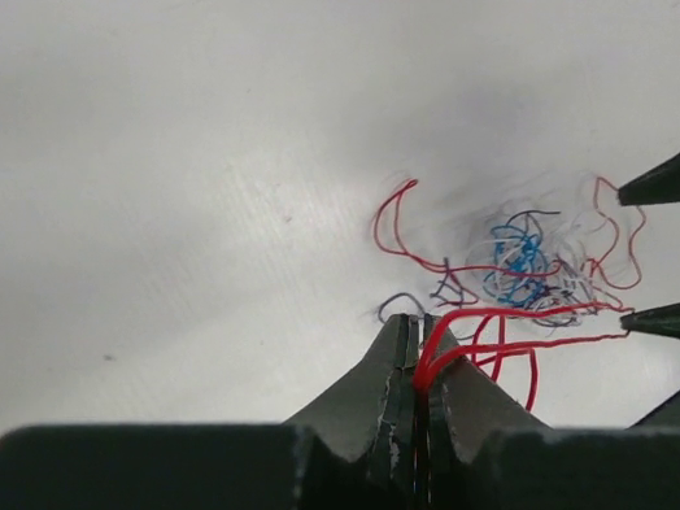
Operator: checking depth order, the surface at (x=243, y=196) or the surface at (x=539, y=104) nearer the camera?
Robot: The surface at (x=243, y=196).
Operator: Can you tell me which is farther away, the surface at (x=523, y=256) or the surface at (x=43, y=374)?
Robot: The surface at (x=523, y=256).
Operator: The surface at (x=484, y=422) or the surface at (x=175, y=217): which one is farther away from the camera?
Robot: The surface at (x=175, y=217).
Operator: What's the distance from my viewpoint to the surface at (x=360, y=327)? (in cm)
Robot: 40.1 centimetres.
Operator: How far is the surface at (x=360, y=327) located from the surface at (x=243, y=196)? (in cm)
Robot: 12.0 centimetres.
